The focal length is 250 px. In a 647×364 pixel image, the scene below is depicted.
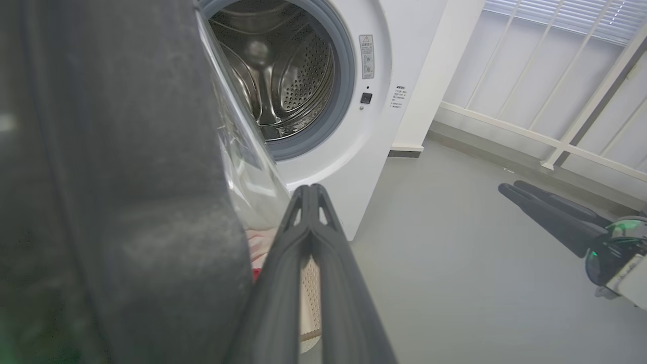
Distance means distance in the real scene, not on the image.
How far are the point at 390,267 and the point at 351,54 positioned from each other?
628 millimetres

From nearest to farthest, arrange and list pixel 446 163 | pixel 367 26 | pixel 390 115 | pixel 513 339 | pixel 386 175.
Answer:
pixel 367 26, pixel 390 115, pixel 513 339, pixel 386 175, pixel 446 163

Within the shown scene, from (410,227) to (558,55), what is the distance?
4.680ft

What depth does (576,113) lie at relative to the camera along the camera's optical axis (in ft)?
4.578

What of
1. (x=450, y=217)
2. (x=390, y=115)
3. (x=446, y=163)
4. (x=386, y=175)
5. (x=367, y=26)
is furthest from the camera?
(x=446, y=163)

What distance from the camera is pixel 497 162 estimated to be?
1.628 m

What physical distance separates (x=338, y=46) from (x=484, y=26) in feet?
5.270

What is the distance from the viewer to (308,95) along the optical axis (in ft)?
2.982

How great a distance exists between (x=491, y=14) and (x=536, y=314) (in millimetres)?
1647

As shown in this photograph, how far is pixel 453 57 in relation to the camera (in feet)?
3.831

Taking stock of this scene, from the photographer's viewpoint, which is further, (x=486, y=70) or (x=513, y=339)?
(x=486, y=70)

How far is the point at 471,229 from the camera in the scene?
101.2 centimetres

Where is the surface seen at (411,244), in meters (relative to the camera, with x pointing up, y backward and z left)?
(-0.247, -0.877, -0.319)

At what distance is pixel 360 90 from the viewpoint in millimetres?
522

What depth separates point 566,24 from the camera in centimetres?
128.4

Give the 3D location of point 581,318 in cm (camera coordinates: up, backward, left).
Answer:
(-45.9, -74.0, -83.8)

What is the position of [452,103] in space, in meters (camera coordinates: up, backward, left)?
(0.521, -1.792, -0.956)

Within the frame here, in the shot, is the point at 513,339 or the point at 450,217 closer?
the point at 513,339

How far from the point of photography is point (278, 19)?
2.347 ft

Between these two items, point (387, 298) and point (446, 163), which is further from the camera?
point (446, 163)

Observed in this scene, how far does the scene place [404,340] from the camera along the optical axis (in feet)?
1.967

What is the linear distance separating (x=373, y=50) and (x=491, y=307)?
79.7 centimetres

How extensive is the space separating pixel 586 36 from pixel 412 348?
1822 mm
